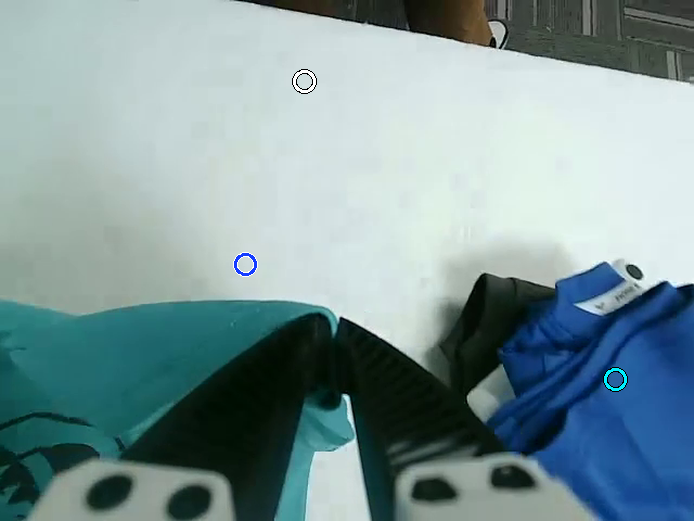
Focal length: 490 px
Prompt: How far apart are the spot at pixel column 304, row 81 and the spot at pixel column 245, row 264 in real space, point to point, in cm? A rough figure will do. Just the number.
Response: 14

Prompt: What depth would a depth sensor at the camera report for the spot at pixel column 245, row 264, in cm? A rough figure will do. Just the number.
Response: 32

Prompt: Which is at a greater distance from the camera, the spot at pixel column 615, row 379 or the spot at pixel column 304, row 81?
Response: spot at pixel column 304, row 81

